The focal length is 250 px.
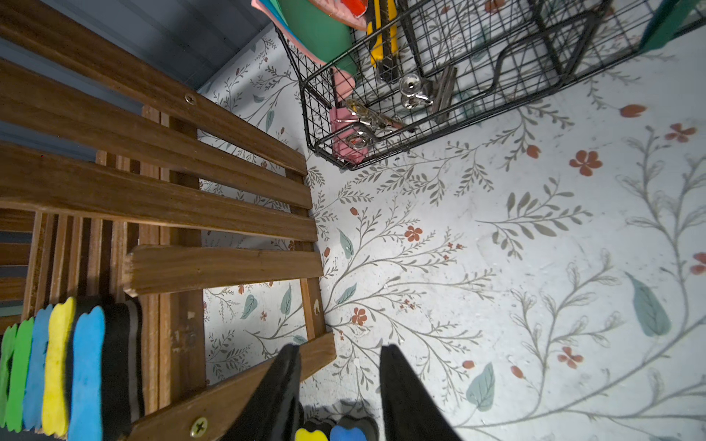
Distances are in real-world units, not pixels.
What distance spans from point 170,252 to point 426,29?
285 millimetres

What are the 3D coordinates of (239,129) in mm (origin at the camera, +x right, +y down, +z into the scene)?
(-89, -71, 216)

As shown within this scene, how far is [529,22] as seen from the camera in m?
0.200

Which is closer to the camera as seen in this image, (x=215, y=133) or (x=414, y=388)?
(x=414, y=388)

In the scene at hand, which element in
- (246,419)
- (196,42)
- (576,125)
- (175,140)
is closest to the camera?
(246,419)

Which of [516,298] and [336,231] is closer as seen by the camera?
[516,298]

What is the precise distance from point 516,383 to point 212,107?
0.298 metres

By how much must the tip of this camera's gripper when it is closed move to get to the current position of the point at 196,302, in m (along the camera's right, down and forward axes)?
(-0.090, -0.001, 0.056)

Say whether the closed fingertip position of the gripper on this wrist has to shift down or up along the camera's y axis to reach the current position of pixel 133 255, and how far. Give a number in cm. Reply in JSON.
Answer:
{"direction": "up", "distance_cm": 3.2}

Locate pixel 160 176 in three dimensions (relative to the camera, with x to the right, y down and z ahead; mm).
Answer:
(-119, -24, 162)

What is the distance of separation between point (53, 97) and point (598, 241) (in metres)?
0.320

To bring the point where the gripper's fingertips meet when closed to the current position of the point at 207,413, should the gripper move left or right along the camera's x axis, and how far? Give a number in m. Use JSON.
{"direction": "left", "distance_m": 0.073}

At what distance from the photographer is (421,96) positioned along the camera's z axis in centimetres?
22.3

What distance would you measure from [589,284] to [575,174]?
0.072 meters

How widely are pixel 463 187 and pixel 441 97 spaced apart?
7.8 centimetres

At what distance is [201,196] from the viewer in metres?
0.164

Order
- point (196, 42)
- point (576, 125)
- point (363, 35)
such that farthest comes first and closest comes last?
1. point (196, 42)
2. point (363, 35)
3. point (576, 125)

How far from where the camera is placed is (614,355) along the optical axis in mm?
156

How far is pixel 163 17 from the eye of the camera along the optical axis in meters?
0.346

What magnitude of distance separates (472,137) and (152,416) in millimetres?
271

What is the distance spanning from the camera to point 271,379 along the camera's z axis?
0.074m

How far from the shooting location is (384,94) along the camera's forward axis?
25.9cm

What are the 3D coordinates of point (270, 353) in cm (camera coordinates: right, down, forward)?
(-8.3, 14.8, 28.6)

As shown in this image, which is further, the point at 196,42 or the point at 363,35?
the point at 196,42

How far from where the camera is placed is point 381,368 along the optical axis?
93 millimetres

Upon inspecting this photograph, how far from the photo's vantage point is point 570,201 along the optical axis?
17.7 centimetres

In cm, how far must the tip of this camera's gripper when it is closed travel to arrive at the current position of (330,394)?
18.7
